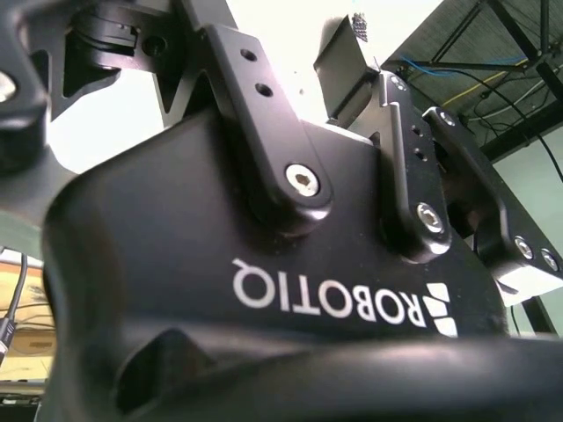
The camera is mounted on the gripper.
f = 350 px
Estimate the distance between the camera and the spot at pixel <304, 309>. It's roughly 68 millimeters from the lens.
What is the depth value of the spot at pixel <142, 249>? 61 millimeters.
Along the viewing direction, how far away is the spot at pixel <317, 362>? 56 millimeters from the camera.
please estimate depth for the spot at pixel <114, 28> 105 millimeters from the camera.
